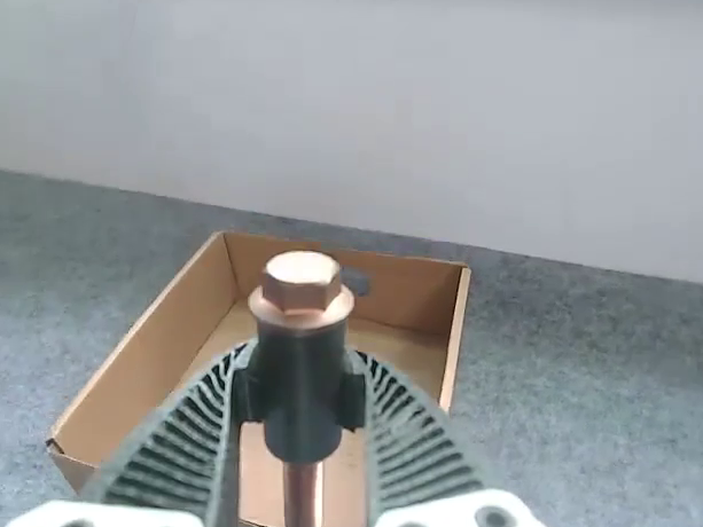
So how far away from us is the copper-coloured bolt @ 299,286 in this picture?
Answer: Depth: 10.3 cm.
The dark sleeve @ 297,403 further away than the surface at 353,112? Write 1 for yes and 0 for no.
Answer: 0
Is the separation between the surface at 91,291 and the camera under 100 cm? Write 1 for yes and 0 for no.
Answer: 1
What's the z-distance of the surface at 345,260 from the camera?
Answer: About 37.3 cm from the camera.
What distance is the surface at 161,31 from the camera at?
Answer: Roughly 43.1 cm.
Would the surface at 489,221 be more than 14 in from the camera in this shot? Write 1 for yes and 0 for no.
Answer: 1
